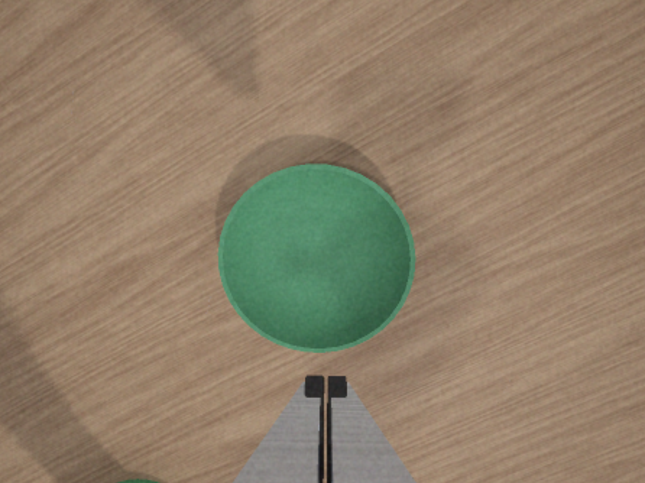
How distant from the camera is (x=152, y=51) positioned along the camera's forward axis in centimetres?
24.0

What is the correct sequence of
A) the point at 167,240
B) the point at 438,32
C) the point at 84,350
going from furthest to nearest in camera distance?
the point at 84,350 > the point at 167,240 > the point at 438,32

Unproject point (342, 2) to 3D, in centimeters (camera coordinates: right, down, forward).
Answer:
(1.1, -13.5, 23.0)

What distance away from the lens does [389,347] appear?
284mm

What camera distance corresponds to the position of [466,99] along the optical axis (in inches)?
9.50

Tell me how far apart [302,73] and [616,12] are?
0.18 metres

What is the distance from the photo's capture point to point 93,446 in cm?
31.4

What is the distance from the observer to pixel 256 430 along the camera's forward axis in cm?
30.5

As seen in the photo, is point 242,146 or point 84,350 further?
point 84,350

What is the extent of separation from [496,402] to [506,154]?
17.4cm

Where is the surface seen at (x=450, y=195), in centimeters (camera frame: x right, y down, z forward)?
(8.0, -2.8, 25.6)

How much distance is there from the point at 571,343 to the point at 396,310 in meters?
0.13

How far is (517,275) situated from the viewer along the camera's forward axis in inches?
10.54

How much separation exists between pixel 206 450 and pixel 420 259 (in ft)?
0.72

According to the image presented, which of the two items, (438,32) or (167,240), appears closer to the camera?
(438,32)

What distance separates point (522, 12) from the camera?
0.23 meters

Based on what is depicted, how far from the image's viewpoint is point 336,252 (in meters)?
0.26
